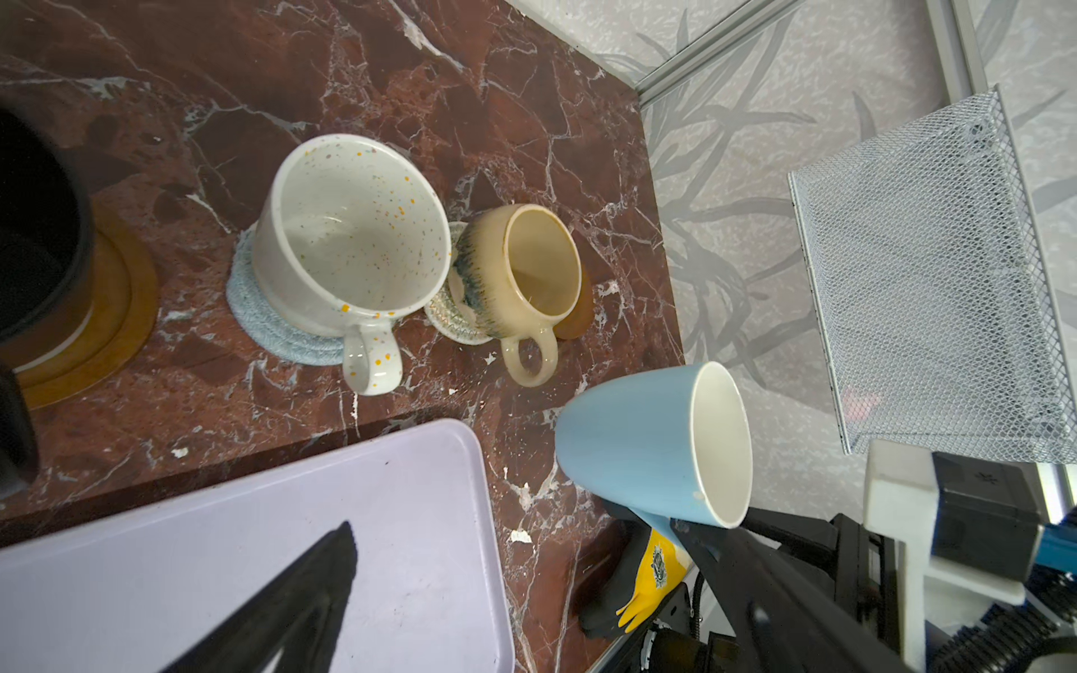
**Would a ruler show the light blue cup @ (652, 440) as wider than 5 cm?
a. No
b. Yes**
b

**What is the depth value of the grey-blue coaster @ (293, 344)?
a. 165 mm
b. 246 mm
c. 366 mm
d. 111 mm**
b

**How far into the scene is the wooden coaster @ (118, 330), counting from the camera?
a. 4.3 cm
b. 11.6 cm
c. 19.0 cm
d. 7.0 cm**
c

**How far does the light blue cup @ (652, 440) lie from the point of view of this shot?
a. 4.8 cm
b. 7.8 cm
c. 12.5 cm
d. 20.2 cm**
d

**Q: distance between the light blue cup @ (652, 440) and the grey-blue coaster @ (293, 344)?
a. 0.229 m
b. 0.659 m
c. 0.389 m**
a

